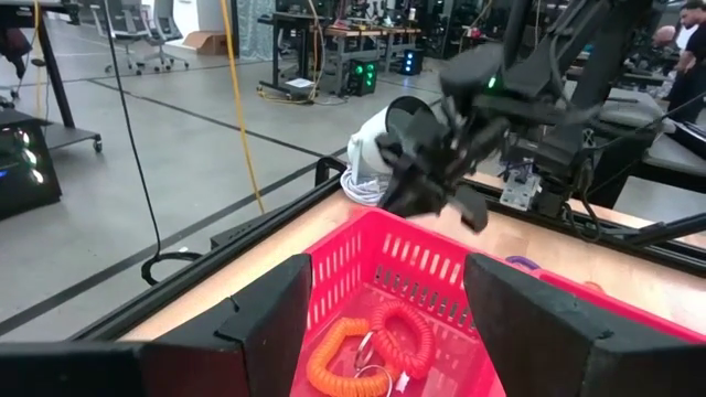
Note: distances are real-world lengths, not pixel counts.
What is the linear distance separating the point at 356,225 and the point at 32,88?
13.759ft

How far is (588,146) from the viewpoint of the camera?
56.9 cm

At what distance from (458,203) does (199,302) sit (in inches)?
12.68

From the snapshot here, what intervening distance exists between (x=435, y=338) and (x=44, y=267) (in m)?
2.030

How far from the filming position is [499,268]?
90mm

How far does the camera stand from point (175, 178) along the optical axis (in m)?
2.468

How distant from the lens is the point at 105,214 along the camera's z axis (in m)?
2.011

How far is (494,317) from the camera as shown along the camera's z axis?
88 millimetres

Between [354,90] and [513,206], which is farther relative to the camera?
[354,90]

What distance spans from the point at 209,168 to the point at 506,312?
2826 mm

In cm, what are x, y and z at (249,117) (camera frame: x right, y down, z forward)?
(-111.7, -89.1, 375.8)

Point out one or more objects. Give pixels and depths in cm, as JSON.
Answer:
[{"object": "orange coil", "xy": [364, 347], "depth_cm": 19.6}]

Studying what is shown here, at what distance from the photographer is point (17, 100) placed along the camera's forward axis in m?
2.985

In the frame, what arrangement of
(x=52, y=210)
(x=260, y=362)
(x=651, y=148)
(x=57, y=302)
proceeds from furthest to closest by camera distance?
(x=52, y=210), (x=57, y=302), (x=651, y=148), (x=260, y=362)

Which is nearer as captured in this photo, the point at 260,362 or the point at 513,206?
the point at 260,362

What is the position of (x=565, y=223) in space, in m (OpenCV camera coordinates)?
(0.373, 0.038, 0.632)

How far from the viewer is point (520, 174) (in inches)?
29.60

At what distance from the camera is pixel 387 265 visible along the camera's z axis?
251 millimetres
